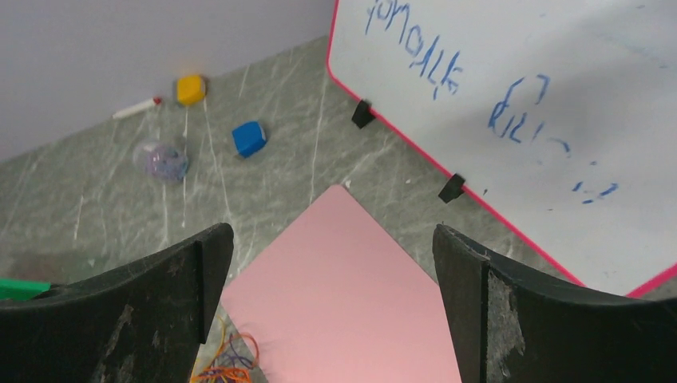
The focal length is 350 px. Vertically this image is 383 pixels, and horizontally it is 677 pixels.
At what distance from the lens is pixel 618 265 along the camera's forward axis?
27.1 centimetres

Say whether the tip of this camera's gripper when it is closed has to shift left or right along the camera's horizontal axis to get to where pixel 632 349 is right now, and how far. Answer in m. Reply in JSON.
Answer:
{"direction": "right", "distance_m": 0.047}

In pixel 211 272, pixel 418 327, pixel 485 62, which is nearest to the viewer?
pixel 211 272

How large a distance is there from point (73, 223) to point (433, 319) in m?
0.610

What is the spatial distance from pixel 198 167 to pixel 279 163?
0.471ft

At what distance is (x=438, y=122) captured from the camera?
1.186 ft

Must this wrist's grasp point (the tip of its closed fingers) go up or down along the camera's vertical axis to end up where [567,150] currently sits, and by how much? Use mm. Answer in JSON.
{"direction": "up", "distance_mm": 50}

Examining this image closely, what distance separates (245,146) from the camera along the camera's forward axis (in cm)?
49.3

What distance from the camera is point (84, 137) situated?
2.149 ft

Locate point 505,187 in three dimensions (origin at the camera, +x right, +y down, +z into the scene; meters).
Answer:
(0.152, -0.002, 0.325)

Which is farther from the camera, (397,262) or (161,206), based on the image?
(161,206)

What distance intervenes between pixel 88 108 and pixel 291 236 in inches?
18.77

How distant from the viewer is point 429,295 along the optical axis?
372 mm

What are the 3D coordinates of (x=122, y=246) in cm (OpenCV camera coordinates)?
(-34.8, 8.8, 53.8)

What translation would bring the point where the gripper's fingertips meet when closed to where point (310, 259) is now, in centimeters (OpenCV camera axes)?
(-3.6, 6.8, 27.9)

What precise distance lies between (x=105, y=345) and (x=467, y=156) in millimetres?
333

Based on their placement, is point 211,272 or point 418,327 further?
point 418,327

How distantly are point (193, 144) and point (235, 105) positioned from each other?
3.61 inches

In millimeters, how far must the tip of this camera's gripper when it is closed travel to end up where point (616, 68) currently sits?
230

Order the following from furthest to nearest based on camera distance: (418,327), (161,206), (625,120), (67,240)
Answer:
(67,240)
(161,206)
(418,327)
(625,120)

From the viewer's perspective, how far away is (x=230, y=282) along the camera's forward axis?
17.97 inches

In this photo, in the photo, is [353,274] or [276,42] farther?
[276,42]

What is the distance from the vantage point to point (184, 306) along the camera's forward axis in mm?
106

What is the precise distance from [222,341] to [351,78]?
1.222 feet

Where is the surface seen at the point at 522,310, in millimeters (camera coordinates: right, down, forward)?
(38, 26, 74)

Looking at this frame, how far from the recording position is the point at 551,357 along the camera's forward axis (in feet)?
0.209

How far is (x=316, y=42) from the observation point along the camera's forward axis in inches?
21.22
